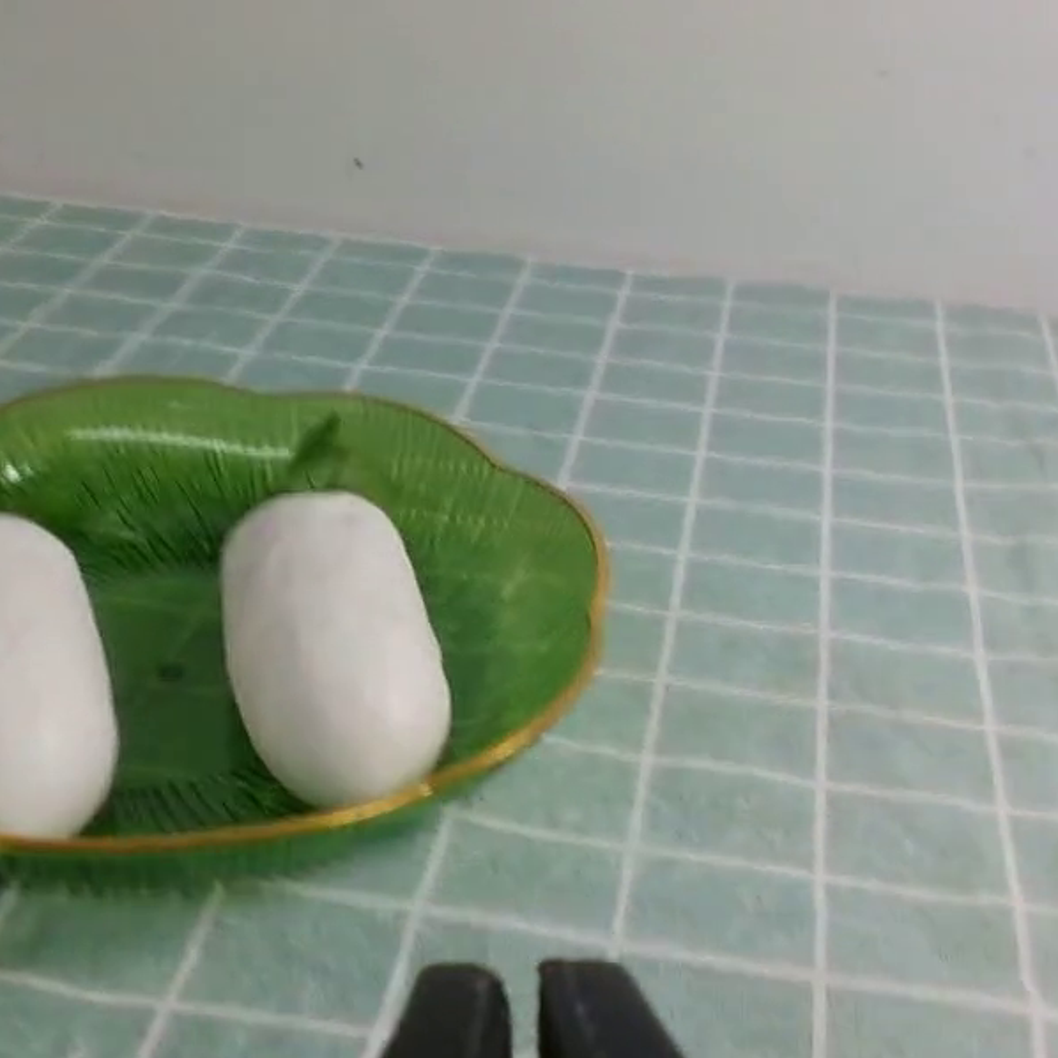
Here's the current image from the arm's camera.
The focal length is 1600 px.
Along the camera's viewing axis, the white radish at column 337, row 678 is 40 cm out.
